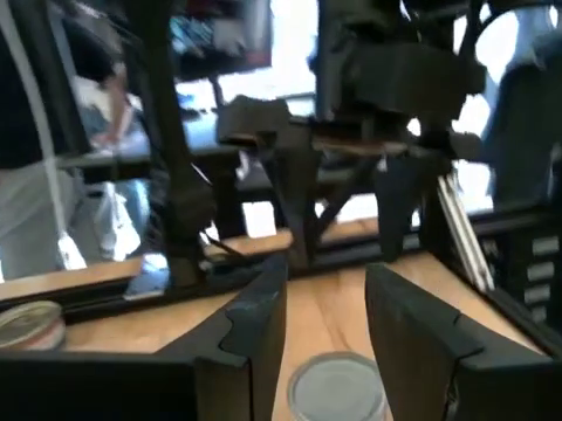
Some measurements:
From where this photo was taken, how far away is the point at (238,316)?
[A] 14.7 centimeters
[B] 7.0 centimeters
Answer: [B]
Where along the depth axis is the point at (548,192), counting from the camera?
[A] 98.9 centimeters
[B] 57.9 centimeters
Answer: [B]
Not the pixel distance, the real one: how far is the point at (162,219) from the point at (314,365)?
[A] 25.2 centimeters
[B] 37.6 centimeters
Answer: [A]
